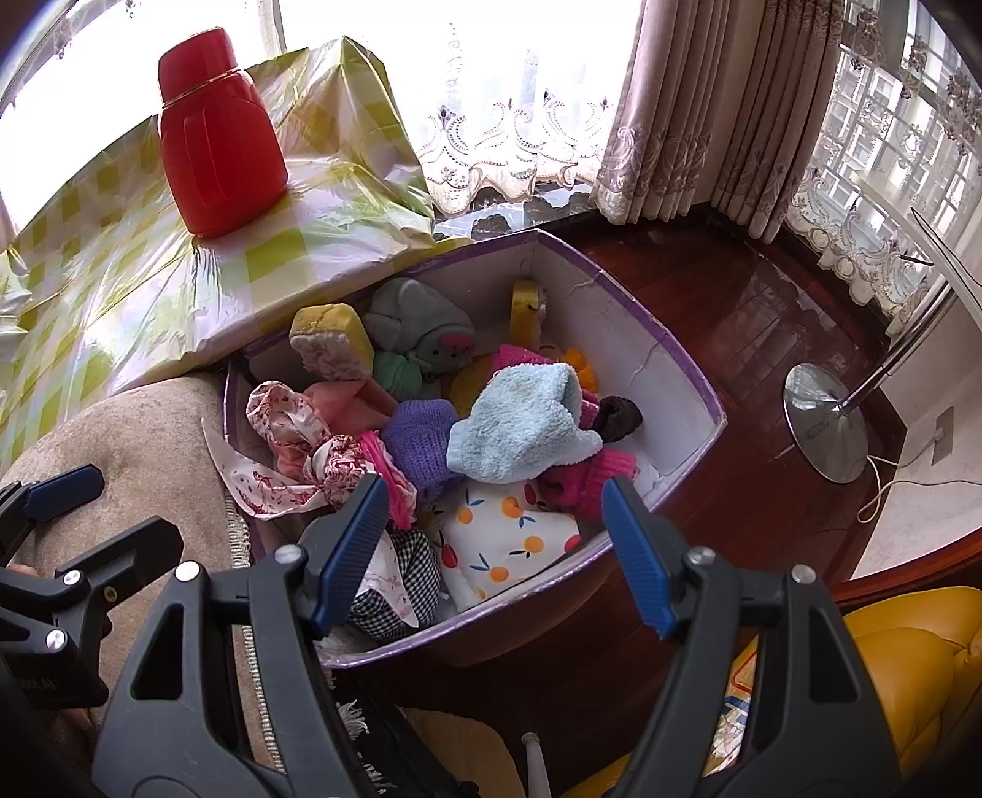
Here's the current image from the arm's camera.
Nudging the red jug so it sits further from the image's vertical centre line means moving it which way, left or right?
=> Left
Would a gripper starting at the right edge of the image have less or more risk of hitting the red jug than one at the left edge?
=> Less
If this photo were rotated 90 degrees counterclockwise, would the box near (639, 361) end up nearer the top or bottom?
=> Top
